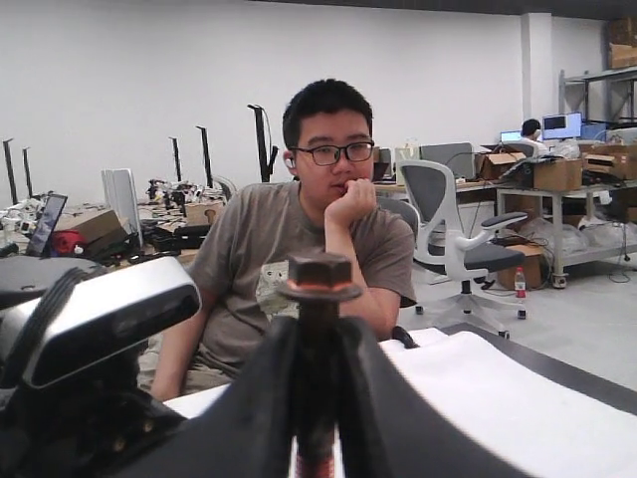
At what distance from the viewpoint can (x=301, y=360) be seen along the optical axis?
10.6cm

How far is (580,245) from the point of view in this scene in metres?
3.532

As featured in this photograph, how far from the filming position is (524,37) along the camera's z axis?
5648mm

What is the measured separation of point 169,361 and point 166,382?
36 mm

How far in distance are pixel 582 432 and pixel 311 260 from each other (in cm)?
57.2

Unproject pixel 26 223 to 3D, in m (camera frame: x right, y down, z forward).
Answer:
(-1.330, 0.031, 2.225)

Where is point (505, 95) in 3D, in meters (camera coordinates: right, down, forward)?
(2.124, -1.394, 5.616)

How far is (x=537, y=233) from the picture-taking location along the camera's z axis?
3522 mm

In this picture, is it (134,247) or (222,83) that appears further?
(222,83)

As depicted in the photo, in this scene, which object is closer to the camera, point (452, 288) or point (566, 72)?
point (452, 288)

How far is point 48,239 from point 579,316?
2745 mm

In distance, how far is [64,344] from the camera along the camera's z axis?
0.563 ft

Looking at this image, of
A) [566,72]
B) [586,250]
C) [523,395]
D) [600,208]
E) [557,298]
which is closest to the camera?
[523,395]

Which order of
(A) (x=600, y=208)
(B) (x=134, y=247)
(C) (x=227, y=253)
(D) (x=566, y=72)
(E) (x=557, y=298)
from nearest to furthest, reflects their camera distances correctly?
(C) (x=227, y=253)
(B) (x=134, y=247)
(E) (x=557, y=298)
(A) (x=600, y=208)
(D) (x=566, y=72)

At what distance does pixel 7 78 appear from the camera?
3.745 meters

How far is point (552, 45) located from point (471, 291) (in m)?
4.161

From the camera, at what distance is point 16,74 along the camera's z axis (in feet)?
12.362

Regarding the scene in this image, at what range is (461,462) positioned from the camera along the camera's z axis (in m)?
0.063

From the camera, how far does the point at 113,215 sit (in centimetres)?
200.5

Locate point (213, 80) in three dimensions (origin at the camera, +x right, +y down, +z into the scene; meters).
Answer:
(-0.950, -1.219, 4.362)

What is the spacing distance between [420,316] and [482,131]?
10.398 ft

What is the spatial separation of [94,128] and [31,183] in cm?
63.8

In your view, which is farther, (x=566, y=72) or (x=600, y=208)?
(x=566, y=72)
